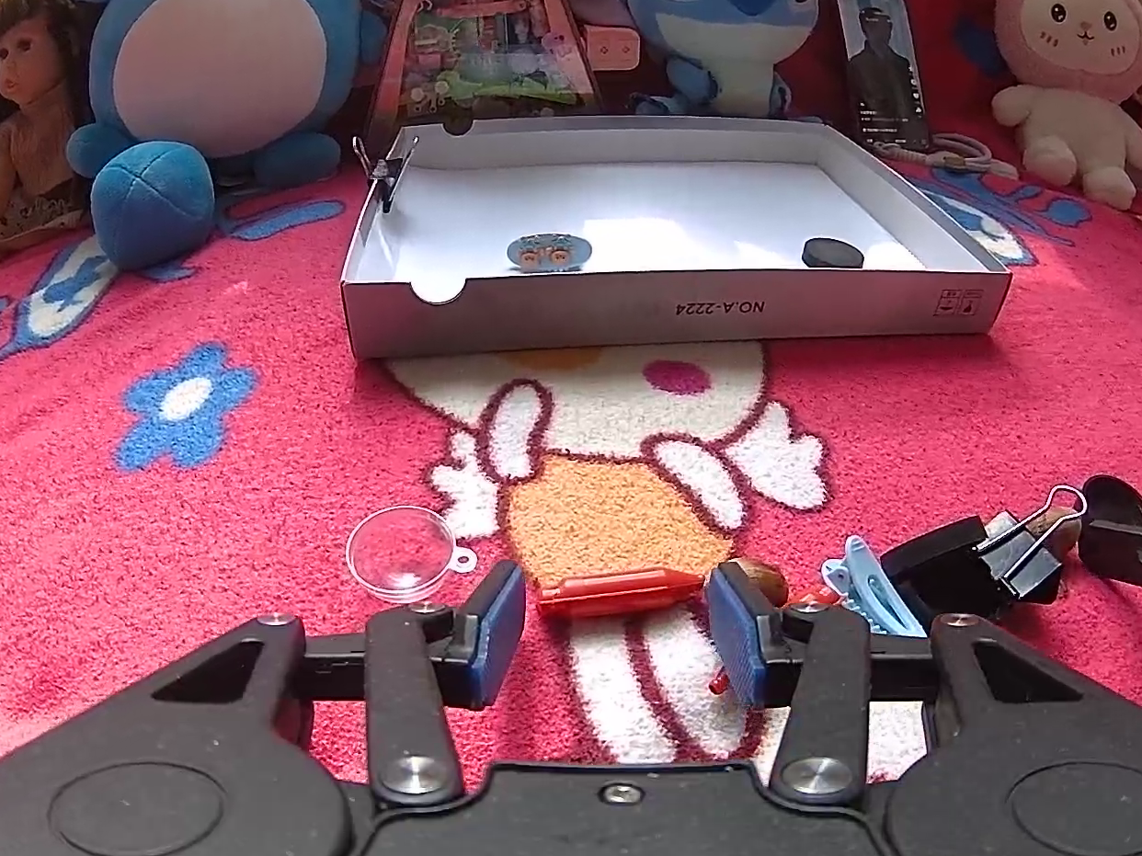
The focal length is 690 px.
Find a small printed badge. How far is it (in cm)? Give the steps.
Location: (548, 252)
Endpoints: (507, 253), (591, 253)
Span in the image = 591 - 507 = 84 px
Physical span: about 4.0 cm
Distance = focal length * physical span / span in the image = 690 * 4.0 / 84 = 32.9 cm
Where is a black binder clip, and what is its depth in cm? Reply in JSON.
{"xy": [1016, 552], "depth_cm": 18.3}
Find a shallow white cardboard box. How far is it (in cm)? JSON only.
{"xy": [670, 314], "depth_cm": 27.1}
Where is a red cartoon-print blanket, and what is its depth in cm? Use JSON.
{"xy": [166, 475], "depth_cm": 20.7}
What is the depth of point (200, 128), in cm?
35.9
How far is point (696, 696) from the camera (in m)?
0.161
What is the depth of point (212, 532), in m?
0.190
